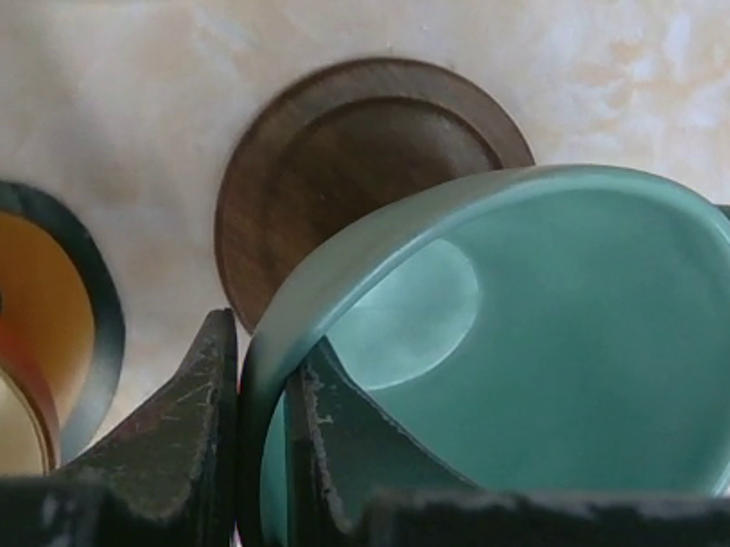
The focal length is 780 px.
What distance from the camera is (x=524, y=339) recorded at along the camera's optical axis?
177mm

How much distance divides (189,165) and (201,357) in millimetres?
90

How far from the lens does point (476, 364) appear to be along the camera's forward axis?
0.598ft

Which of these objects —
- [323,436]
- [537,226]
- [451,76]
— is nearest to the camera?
[323,436]

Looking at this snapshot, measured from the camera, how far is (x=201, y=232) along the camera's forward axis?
0.201 metres

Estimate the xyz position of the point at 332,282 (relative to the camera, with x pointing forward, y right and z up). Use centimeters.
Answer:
(12.3, -0.5, -0.1)

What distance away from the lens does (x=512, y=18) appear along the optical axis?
0.210 metres

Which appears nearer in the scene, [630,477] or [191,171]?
[630,477]

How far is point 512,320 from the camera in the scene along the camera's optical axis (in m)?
0.178

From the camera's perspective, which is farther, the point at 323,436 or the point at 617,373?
the point at 617,373

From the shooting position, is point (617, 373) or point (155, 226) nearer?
point (617, 373)

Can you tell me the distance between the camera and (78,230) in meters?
0.192

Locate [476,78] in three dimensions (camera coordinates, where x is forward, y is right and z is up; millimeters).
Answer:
(211, 30, 53)

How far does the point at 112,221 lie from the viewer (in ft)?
0.636

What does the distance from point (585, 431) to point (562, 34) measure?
109mm

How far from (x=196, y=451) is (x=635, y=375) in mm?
108

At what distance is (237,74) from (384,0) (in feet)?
0.142

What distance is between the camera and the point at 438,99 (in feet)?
0.671

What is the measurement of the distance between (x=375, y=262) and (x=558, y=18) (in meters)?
0.130

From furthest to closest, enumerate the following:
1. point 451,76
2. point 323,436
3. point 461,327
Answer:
point 451,76 > point 461,327 > point 323,436

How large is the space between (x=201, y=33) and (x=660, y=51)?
5.09 inches

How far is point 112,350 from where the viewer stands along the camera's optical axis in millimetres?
200

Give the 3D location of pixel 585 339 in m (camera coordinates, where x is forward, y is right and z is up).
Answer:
(0.168, 0.046, -0.014)
